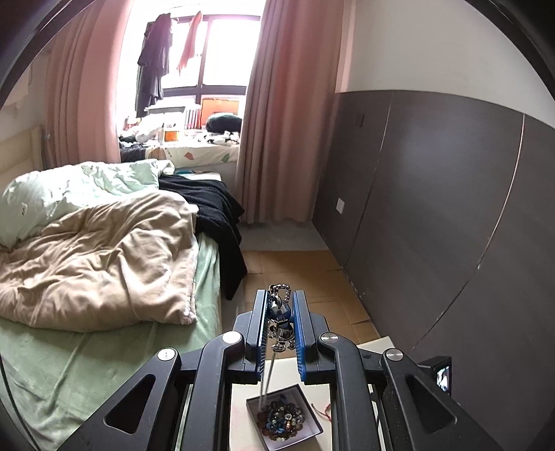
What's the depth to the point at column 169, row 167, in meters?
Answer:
1.30m
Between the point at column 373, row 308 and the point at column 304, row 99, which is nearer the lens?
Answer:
The point at column 373, row 308
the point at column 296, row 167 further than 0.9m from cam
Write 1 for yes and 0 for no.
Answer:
1
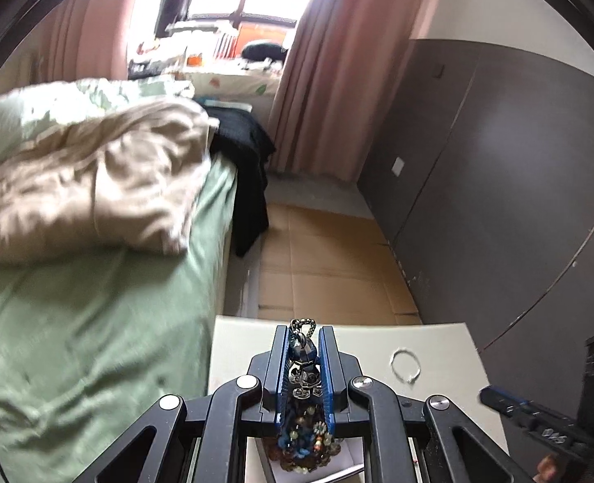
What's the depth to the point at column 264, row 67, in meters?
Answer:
1.29m
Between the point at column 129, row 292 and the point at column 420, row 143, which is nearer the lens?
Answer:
The point at column 129, row 292
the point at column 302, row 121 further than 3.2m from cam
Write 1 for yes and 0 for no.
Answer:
0
